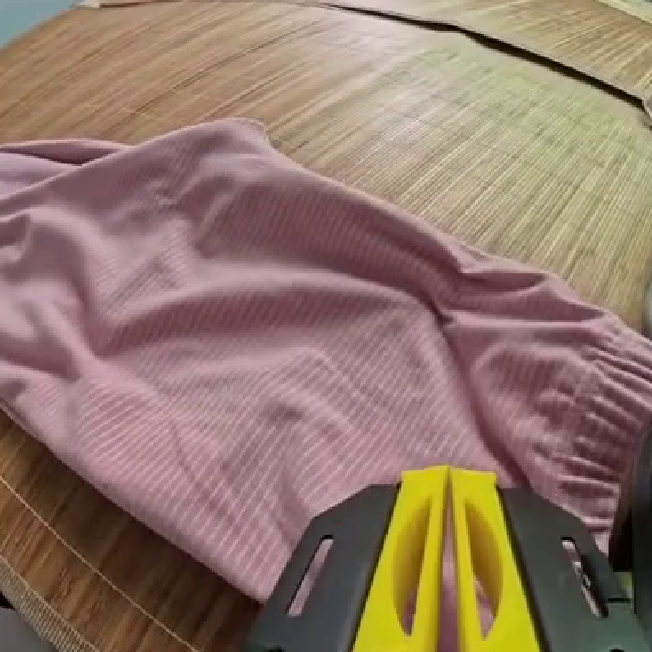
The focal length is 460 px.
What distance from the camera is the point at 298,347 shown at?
0.34 m

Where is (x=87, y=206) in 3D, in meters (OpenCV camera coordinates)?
(-0.245, -0.136, 0.465)

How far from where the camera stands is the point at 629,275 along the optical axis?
0.41 meters

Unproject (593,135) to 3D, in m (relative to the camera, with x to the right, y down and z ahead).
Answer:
(0.344, -0.297, 0.574)

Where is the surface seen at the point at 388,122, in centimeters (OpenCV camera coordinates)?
(6.5, -26.3, 58.3)

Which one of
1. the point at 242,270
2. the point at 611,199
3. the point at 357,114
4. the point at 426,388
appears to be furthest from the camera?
the point at 357,114

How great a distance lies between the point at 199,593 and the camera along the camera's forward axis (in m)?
0.26

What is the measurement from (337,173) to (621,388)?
0.39 meters

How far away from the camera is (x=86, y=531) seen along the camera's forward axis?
29.8 cm

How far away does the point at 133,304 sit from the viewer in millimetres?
375

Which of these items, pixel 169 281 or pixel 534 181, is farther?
pixel 534 181

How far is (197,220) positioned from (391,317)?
0.677ft

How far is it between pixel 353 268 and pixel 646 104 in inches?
24.94

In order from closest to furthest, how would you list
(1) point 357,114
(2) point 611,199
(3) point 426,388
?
(3) point 426,388 < (2) point 611,199 < (1) point 357,114

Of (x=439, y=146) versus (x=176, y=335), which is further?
(x=439, y=146)

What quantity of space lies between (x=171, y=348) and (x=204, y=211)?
5.46 inches

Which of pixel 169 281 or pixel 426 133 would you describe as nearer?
pixel 169 281

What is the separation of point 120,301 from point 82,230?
0.393ft

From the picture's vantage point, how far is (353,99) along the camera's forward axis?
0.62 metres

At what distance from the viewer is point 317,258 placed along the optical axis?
0.38 metres

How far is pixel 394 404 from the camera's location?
298 millimetres

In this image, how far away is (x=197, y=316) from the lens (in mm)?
361

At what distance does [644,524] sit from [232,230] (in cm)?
39.6
